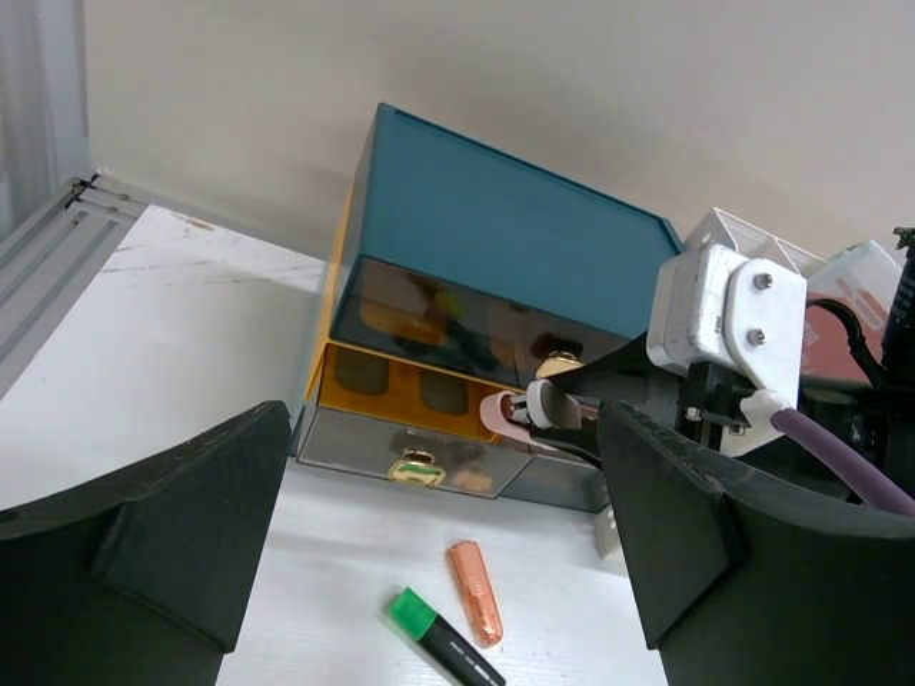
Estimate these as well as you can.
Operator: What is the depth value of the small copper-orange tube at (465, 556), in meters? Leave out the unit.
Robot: 0.480
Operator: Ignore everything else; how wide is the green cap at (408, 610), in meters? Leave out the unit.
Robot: 0.031
